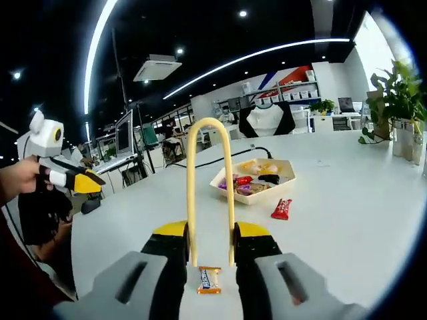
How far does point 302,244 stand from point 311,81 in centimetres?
495.7

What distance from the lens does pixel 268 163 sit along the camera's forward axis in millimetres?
385

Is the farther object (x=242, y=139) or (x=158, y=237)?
(x=242, y=139)

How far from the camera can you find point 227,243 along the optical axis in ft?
0.59

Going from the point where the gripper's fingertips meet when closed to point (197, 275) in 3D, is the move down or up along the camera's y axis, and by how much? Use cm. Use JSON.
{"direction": "down", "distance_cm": 9.2}

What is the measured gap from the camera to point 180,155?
4.54 m

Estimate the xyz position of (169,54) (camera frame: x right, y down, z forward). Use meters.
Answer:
(-0.989, -2.474, 2.554)

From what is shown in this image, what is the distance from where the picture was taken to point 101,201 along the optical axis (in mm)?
432

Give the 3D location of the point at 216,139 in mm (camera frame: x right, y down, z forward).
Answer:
(108, -488, 3504)

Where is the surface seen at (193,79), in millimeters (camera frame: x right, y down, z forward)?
(-594, -2578, 4013)

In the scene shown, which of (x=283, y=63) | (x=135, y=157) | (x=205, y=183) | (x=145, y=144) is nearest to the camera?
(x=205, y=183)

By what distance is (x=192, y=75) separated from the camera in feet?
13.20

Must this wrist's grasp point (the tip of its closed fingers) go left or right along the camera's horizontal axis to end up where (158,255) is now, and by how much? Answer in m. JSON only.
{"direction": "left", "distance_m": 0.037}

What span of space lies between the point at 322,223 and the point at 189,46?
358.3 centimetres

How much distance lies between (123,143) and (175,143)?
12.353ft

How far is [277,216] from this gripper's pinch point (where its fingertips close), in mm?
128

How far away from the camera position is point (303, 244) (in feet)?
0.43

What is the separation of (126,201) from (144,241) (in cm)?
25.1

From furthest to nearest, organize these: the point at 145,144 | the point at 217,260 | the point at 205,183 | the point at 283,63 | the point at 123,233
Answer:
the point at 283,63 → the point at 145,144 → the point at 205,183 → the point at 123,233 → the point at 217,260

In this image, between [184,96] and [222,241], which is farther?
[184,96]

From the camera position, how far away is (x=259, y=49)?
9.011 feet

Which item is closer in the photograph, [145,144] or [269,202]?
[269,202]

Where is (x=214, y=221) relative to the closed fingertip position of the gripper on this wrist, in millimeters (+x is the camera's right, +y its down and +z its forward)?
(-7, 59, 112)

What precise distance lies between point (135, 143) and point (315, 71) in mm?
5127

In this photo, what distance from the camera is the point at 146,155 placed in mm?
1974

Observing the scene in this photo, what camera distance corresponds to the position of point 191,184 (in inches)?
3.23

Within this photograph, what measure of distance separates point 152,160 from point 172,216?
174.7cm
